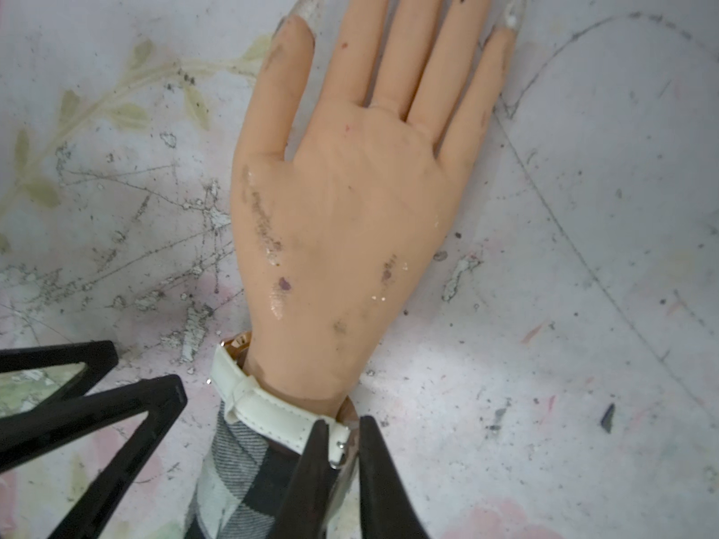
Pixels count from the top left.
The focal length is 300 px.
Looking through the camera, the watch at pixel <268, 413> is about 11.1 cm away.
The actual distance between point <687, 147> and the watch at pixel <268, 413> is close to 18.6 cm.
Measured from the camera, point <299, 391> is 11.6 cm away.
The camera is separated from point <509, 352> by 14.3 cm.
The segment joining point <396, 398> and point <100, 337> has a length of 18.3 cm.
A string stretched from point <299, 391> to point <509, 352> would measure 9.5 cm.
